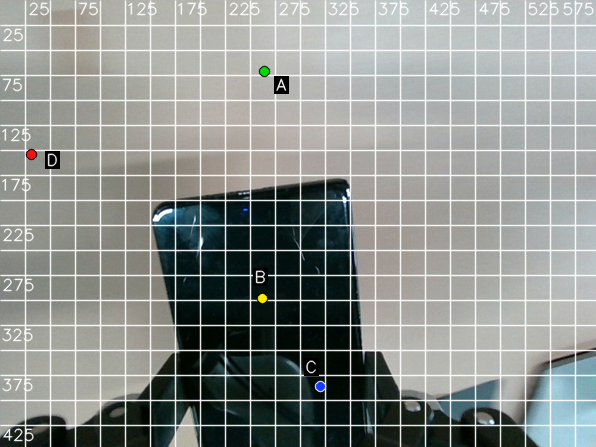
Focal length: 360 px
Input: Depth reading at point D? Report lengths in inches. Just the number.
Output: 7.7
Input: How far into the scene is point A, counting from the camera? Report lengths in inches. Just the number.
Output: 8.5
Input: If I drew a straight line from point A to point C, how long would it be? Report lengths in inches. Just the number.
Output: 6.9
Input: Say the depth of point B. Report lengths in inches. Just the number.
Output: 5.2
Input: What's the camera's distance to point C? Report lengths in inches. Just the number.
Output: 5.5
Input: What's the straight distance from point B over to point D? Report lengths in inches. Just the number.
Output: 6.4
